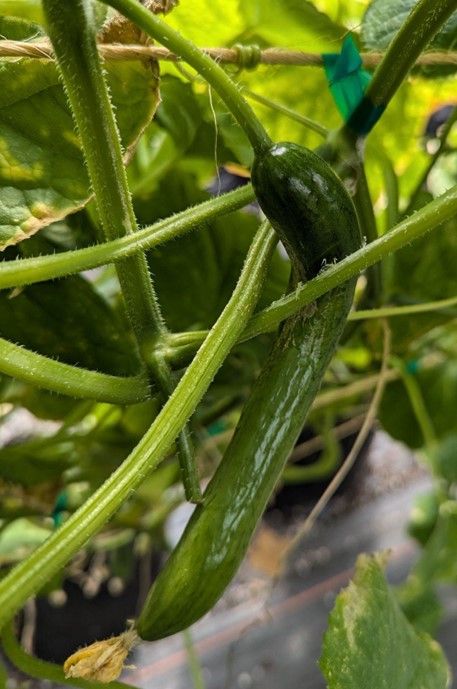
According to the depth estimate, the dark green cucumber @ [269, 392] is 331 mm from the camera.
